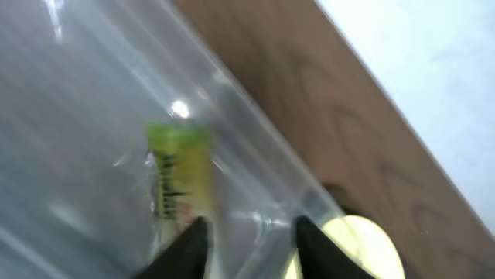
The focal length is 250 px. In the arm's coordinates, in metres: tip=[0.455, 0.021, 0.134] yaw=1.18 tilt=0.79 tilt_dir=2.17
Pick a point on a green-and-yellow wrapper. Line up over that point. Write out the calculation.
Green-and-yellow wrapper: pixel (179, 174)
Going straight down, the gripper lands at: (171, 205)
Error right in the picture ≈ 0.005 m
Error up in the picture ≈ 0.025 m
Picture right, in the arm's axes = (cos(yaw), sin(yaw)) = (cos(1.18), sin(1.18)) = (0.381, 0.925)
Picture up, in the arm's axes = (-sin(yaw), cos(yaw)) = (-0.925, 0.381)
Move = error right × picture right + error up × picture up = 0.005 × (0.381, 0.925) + 0.025 × (-0.925, 0.381) = (-0.021, 0.014) m
Target = tip + move = (0.455, 0.021) + (-0.021, 0.014) = (0.434, 0.035) m
Distance to move = √((-0.021)² + 0.014²) = 0.025 m
Lined up before the move (within 0.02 m)? 0.025 ≥ 0.02, so no
